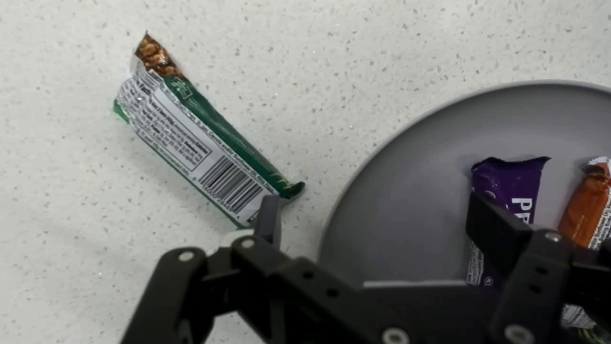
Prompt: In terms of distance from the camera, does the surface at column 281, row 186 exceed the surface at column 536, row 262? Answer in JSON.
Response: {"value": true}

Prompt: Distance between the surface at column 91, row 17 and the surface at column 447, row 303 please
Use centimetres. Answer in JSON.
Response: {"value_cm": 23.7}

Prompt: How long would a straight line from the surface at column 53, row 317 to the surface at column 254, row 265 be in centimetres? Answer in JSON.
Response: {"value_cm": 26.4}

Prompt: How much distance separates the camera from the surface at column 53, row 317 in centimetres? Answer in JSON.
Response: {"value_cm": 27.0}

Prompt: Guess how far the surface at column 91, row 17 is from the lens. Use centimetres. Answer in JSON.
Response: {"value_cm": 20.7}

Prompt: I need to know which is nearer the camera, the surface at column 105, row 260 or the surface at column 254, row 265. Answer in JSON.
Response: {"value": "surface at column 254, row 265"}

